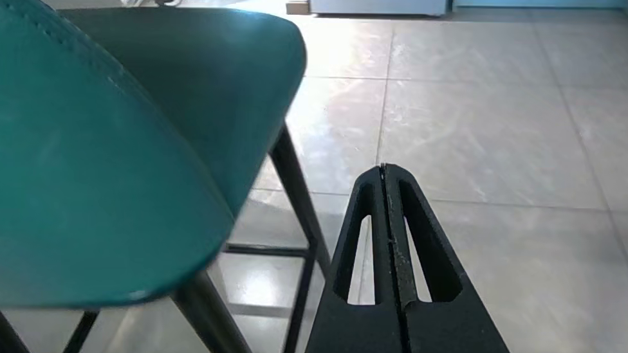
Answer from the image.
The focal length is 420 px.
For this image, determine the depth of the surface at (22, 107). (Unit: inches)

~7.4 in

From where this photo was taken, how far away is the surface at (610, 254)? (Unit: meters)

~0.890 m

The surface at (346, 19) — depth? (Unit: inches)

~75.6 in

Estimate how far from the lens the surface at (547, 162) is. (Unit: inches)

~44.4 in

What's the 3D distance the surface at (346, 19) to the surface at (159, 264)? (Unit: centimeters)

~180.9 cm

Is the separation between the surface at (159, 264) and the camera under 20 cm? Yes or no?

No

